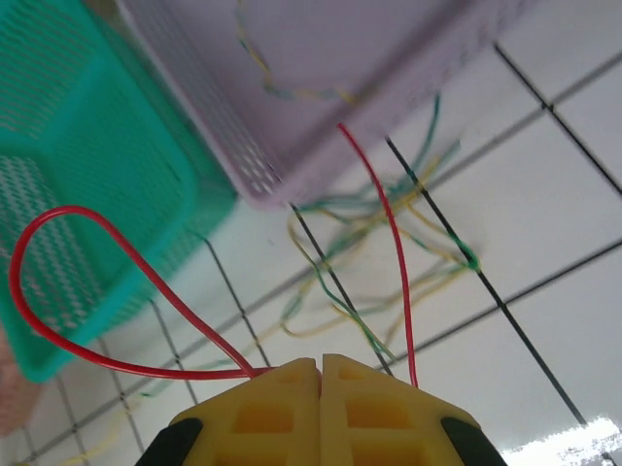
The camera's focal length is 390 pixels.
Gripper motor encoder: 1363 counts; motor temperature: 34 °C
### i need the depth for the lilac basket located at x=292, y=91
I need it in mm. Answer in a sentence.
The depth of the lilac basket located at x=292, y=91 is 347 mm.

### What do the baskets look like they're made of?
They seem to be made of plastic.

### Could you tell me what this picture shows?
A yellow gripper with a red wire by its jaws is above a white tiled surface, with green and lilac baskets and a tangle of green and yellow wires nearby.

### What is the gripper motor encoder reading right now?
1363 counts

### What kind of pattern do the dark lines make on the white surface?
A grid of tiles

